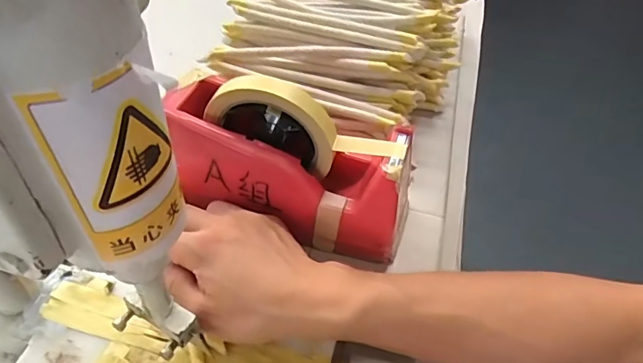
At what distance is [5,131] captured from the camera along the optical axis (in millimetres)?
143

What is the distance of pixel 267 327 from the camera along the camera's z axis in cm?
30.0

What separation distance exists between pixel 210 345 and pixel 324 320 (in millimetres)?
83

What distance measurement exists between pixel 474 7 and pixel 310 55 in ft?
1.28

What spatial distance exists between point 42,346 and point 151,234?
188mm

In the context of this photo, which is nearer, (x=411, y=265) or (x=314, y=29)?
(x=411, y=265)

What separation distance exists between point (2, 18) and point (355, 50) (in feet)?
1.11

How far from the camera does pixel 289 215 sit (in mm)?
371

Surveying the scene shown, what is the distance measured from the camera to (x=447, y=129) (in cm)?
49.6

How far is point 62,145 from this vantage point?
0.510ft

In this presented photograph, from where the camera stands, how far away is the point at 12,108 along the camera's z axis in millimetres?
141

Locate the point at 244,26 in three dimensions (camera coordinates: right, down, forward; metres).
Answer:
(-0.074, -0.149, 0.462)

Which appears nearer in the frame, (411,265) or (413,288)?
(413,288)

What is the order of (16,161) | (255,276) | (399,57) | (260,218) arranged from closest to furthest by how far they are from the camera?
(16,161) → (255,276) → (260,218) → (399,57)

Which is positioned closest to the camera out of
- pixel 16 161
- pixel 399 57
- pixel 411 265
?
pixel 16 161

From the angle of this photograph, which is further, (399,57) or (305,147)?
(399,57)

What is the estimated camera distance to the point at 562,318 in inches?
12.32

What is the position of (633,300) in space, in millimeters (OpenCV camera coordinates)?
(206, 78, 314)

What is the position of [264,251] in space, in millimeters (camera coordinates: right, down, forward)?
(-38, 48, 324)

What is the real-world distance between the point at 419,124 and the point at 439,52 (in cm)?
8.0

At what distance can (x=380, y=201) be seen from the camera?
0.34 m

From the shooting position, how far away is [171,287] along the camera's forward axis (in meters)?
0.33

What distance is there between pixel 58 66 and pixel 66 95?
1.0 cm
